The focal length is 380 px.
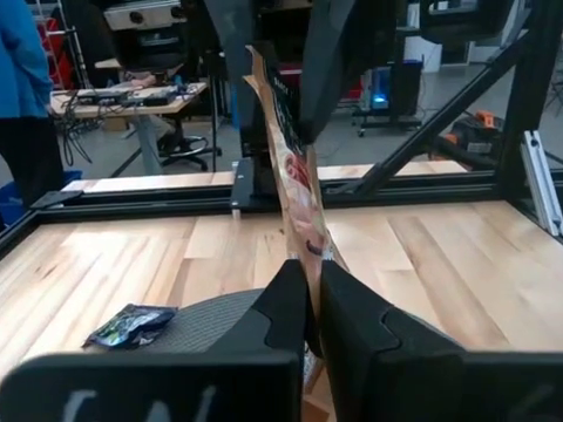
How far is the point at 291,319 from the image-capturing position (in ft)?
0.230

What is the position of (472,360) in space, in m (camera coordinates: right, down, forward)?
(0.019, 0.015, 0.037)

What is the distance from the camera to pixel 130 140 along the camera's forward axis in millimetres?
3687

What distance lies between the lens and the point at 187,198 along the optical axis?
0.614 meters

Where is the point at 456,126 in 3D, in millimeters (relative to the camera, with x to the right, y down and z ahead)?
(914, -443, 1986)

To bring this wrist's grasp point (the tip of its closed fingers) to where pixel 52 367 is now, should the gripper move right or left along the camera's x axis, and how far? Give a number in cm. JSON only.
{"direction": "left", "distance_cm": 2.9}

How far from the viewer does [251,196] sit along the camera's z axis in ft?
1.920

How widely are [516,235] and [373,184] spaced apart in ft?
0.652

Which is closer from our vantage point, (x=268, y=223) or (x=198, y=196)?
(x=268, y=223)

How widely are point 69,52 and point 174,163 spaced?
203.3 centimetres

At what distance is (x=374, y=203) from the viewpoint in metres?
0.580

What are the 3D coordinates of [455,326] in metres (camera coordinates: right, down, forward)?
(0.163, 0.108, 0.354)

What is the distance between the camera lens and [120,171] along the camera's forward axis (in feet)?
9.803

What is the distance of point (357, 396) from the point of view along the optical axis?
7.0cm

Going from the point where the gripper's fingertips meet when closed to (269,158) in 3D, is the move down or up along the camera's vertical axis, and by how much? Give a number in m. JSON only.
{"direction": "up", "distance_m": 0.097}

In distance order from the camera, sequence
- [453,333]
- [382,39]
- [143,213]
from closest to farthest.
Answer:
[382,39]
[453,333]
[143,213]

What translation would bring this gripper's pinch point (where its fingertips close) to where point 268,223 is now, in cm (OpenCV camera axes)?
(-2.9, -0.2, 44.1)

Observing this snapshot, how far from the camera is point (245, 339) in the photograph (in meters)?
0.063

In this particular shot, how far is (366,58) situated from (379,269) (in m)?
0.313

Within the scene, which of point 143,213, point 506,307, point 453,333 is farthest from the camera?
point 143,213

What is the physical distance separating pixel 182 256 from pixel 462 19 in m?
0.401

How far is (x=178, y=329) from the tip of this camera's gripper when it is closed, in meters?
0.290

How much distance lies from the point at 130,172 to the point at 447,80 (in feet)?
10.961

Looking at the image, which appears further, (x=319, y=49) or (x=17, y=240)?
(x=17, y=240)

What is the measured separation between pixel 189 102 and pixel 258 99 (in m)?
1.927

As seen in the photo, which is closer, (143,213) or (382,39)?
(382,39)

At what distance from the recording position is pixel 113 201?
61.5cm
